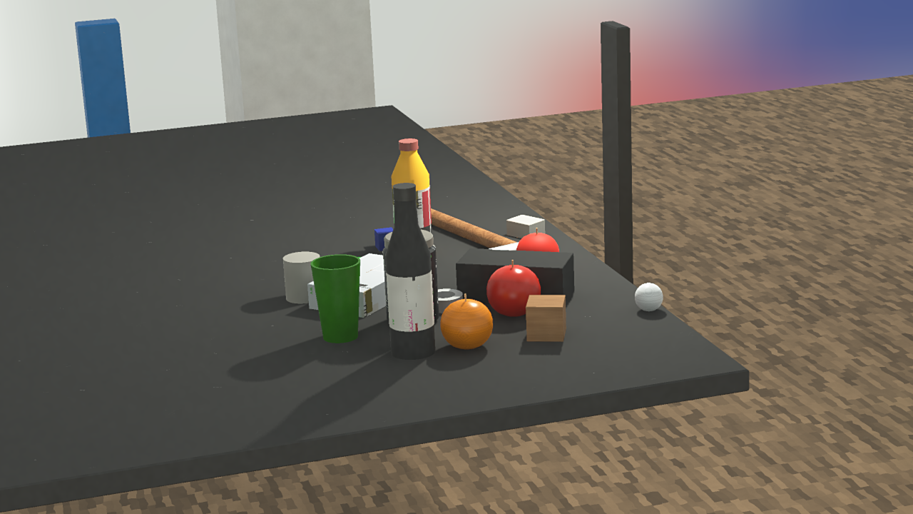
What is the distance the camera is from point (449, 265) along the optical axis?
8.593ft

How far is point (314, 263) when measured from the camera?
90.75 inches

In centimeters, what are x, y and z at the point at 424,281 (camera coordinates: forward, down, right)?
(220.7, 3.2, -4.2)

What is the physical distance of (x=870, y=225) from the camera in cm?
553.5

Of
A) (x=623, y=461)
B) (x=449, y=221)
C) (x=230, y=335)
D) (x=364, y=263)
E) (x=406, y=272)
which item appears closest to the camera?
(x=406, y=272)

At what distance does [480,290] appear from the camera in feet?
7.978

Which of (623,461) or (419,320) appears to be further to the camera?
(623,461)

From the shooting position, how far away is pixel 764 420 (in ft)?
13.238

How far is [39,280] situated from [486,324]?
80.2cm

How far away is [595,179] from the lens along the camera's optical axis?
6.243 m

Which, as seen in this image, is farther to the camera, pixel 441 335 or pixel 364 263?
pixel 364 263

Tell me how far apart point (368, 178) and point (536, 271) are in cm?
81.9

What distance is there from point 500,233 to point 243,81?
271.5 cm

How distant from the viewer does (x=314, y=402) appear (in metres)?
2.101

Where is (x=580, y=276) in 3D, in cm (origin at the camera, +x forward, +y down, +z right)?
(253.7, 3.0, 18.8)

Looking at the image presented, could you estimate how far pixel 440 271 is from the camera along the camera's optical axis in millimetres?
2590

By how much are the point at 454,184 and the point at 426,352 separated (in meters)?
0.889

